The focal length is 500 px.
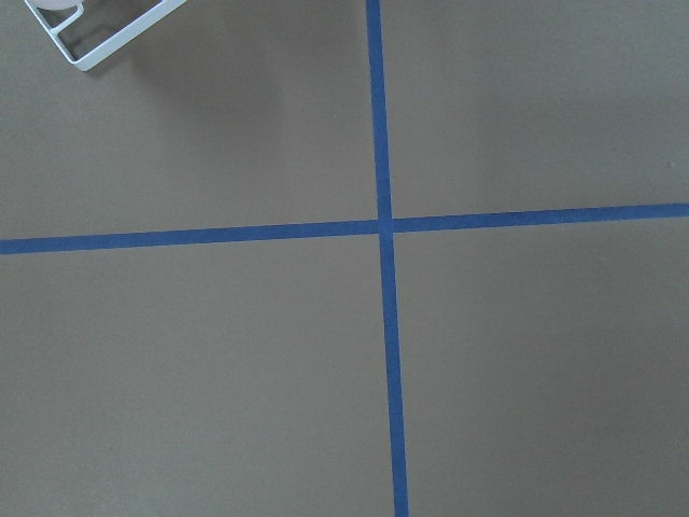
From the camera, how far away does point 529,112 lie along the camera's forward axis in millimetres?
355

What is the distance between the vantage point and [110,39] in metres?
0.34

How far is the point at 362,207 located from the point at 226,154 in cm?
10.2

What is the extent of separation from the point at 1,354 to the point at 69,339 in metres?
0.05

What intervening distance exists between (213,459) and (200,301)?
0.368ft

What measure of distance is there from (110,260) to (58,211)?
4.9 centimetres

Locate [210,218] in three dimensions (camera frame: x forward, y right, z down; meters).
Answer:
(0.352, -0.095, -0.030)

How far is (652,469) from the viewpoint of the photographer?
14.09 inches

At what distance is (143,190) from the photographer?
0.35 metres

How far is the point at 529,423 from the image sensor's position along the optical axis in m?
0.36

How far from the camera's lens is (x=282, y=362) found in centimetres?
35.3

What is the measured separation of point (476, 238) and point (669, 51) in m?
0.19

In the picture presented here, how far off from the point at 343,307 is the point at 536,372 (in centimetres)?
14.5

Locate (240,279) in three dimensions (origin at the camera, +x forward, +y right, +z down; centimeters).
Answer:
(35.3, -7.4, 1.3)

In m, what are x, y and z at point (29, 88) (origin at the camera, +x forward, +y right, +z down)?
(0.349, -0.221, -0.121)

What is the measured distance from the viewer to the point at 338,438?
1.163 feet

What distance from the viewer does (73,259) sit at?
351 millimetres

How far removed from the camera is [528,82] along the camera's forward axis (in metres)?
0.35
